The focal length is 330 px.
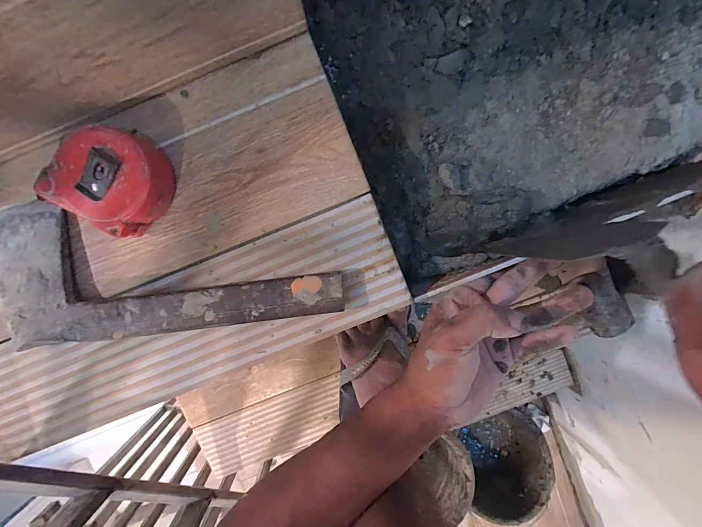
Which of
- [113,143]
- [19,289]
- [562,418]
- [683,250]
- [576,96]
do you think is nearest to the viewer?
[113,143]

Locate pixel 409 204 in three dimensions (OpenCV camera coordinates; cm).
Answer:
(5.7, -5.8, 32.2)

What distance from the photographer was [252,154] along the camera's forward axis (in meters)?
0.273

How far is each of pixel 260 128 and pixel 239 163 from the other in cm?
3.3

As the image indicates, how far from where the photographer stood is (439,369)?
24.2 cm

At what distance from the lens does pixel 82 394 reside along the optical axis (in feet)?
0.972

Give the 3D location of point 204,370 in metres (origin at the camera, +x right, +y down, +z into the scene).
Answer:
(-0.129, 0.094, 0.291)

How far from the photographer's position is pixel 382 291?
0.286 m

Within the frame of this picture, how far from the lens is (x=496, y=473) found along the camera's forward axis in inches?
40.30

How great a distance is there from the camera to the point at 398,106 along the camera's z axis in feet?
1.003

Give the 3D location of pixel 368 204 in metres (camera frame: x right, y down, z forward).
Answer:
(0.015, -0.049, 0.277)

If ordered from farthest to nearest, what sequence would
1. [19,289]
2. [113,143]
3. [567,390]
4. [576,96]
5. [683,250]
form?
[567,390], [683,250], [576,96], [19,289], [113,143]

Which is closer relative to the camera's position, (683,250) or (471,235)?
(471,235)

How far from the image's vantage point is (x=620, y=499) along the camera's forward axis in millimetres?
838

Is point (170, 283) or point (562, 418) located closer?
point (170, 283)

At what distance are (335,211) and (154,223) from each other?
5.96 inches

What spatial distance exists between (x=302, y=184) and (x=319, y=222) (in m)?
0.034

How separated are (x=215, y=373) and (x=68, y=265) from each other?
0.151 metres

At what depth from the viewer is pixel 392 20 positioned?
0.940 feet

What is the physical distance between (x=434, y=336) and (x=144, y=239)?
0.816 ft

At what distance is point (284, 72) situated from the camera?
0.880 ft

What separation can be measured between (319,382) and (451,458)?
1.163 feet

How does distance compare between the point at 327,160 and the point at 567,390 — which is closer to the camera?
the point at 327,160
